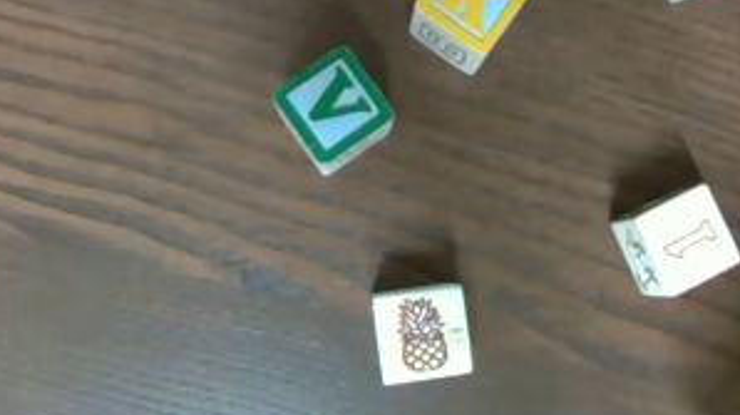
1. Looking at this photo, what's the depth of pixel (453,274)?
Roughly 0.298 meters.
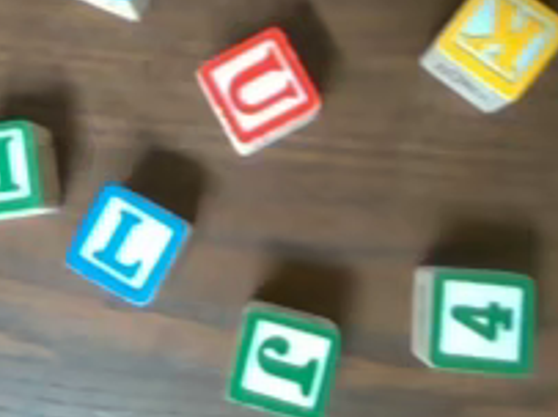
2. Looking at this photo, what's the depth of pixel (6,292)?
Roughly 0.315 meters.
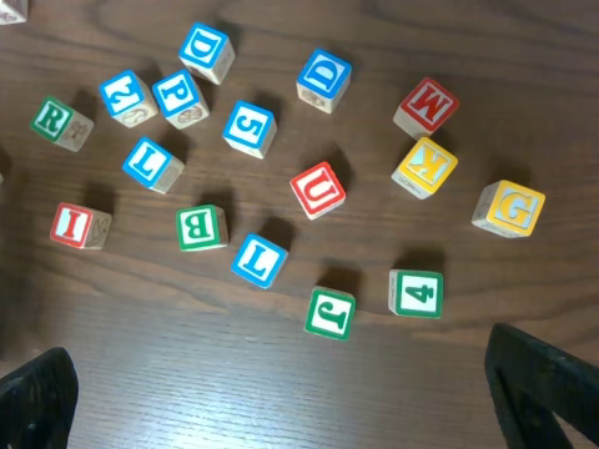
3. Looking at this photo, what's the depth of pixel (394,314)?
Roughly 0.310 meters.
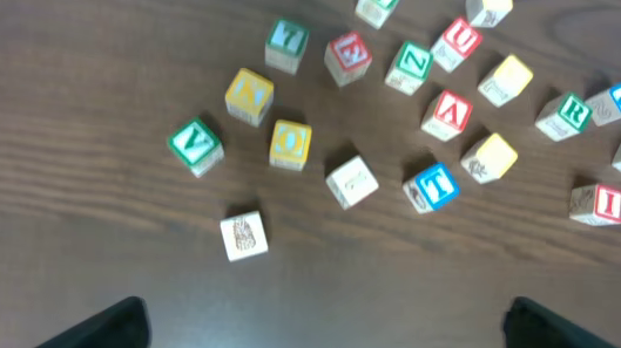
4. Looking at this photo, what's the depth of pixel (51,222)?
Roughly 0.302 meters.
